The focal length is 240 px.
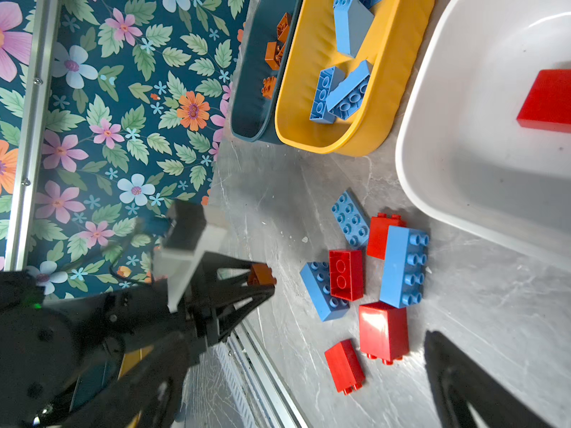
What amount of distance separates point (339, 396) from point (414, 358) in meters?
0.11

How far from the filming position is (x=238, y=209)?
0.56 meters

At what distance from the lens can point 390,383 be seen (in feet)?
0.75

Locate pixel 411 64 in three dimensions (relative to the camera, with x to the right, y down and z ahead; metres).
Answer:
(0.127, -0.141, 0.232)

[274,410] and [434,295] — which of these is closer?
[434,295]

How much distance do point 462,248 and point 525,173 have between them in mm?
66

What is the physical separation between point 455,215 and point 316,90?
24.9 centimetres

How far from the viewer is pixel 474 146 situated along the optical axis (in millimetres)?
187

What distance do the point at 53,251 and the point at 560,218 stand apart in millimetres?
1007

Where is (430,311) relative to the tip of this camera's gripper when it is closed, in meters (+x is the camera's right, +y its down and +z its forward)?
(0.121, 0.031, 0.109)

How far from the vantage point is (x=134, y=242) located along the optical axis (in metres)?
0.80

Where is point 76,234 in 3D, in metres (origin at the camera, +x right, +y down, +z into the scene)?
(-0.598, 0.054, 0.726)

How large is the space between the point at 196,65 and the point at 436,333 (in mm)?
842

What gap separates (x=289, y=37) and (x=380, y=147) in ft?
0.63

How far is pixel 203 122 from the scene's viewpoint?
2.557ft

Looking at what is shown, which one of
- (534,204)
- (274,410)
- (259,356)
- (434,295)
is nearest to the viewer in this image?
(534,204)

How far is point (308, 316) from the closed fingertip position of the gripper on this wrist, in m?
0.25

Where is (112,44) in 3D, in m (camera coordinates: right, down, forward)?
(-0.436, -0.400, 0.621)

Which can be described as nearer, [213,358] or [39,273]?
[213,358]

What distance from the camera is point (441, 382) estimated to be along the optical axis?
0.266 feet

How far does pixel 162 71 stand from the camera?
687 mm

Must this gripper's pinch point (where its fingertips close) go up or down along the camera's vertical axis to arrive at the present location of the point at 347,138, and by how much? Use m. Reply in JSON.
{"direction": "up", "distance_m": 0.115}

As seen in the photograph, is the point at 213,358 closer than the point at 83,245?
Yes

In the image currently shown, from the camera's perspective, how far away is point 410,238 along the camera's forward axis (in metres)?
0.20

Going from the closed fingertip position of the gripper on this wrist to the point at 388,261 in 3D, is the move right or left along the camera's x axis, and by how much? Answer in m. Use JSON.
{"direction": "right", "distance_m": 0.086}

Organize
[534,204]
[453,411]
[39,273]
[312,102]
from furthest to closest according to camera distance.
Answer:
[39,273], [312,102], [534,204], [453,411]

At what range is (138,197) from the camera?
30.13 inches
